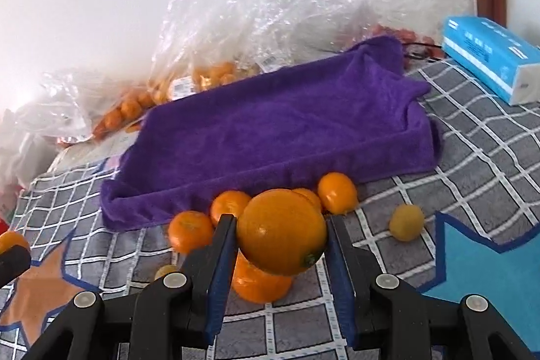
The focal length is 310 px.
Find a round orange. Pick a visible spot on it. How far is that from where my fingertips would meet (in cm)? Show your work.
Where the fingertips would meet: at (283, 231), depth ~ 12.9 cm
Round orange: at (282, 232), depth ~ 10.2 cm
Ahead = object depth - fingertip depth = 10.2 - 12.9 = -2.7 cm
Right of the fingertips ~ -0.1 cm
Down from the fingertips ~ -0.7 cm
Total distance = sqrt(ahead**2 + right**2 + down**2) = sqrt((-2.7)**2 + (-0.1)**2 + (-0.7)**2) = 2.8 cm
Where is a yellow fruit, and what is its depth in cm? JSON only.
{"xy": [405, 225], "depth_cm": 20.2}
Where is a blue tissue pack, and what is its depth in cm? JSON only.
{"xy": [503, 60], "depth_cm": 26.8}
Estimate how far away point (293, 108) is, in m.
0.386
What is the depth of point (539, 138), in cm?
22.5
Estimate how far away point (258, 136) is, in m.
0.359
